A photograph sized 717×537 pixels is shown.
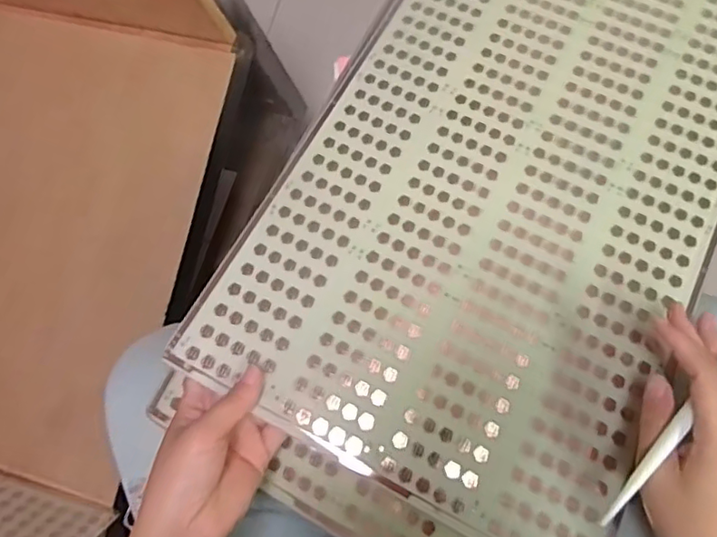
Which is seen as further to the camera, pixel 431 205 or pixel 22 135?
pixel 22 135

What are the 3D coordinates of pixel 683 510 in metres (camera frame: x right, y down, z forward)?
(0.183, 0.135, 0.328)

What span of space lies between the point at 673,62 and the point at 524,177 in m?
0.17

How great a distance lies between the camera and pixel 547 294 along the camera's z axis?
0.42 metres

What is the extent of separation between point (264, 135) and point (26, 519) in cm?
47.2

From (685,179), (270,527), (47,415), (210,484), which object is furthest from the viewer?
(47,415)

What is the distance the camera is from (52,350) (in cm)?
63.9

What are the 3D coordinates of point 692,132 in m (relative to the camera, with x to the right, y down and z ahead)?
(0.277, -0.112, 0.444)

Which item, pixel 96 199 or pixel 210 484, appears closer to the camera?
pixel 210 484

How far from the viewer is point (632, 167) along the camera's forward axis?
447 mm

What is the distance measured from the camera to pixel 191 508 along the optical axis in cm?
38.2

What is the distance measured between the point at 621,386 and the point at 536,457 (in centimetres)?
8.0

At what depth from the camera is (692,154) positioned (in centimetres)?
43.9

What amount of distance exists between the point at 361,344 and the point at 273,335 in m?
0.07

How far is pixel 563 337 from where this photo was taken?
1.384 feet

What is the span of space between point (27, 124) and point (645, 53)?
2.155ft

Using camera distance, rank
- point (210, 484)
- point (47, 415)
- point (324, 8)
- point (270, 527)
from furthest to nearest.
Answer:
1. point (324, 8)
2. point (47, 415)
3. point (270, 527)
4. point (210, 484)

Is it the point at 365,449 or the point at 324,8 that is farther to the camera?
the point at 324,8

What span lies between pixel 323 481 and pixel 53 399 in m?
0.35

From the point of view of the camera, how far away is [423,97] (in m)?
0.48

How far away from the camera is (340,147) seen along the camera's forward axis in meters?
0.48

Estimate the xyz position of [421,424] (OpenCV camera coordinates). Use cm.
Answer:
(4.6, 10.7, 41.8)

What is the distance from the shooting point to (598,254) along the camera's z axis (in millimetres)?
434
